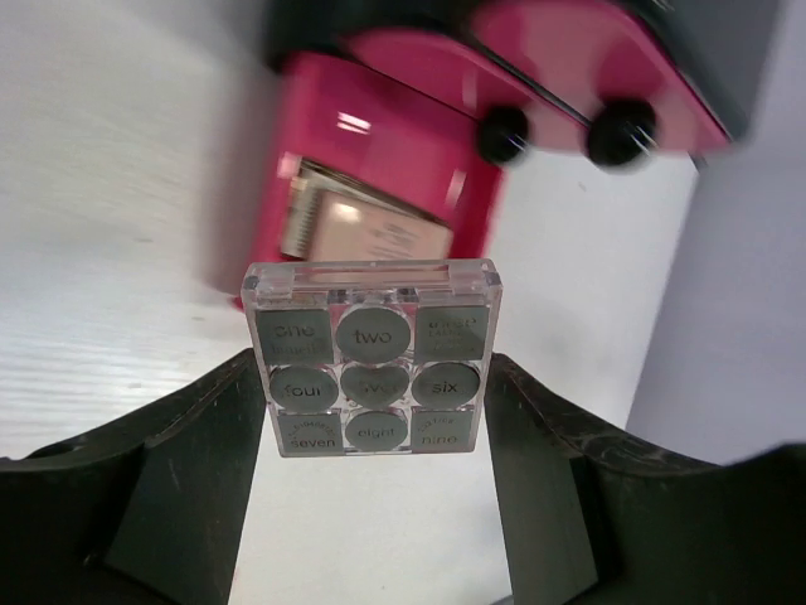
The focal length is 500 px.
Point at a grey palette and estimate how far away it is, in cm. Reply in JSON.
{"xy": [370, 358], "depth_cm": 12.7}
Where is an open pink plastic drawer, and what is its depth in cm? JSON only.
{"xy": [403, 156], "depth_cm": 31.0}
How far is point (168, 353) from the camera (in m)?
0.24
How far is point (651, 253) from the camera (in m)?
0.72
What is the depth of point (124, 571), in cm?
7.1
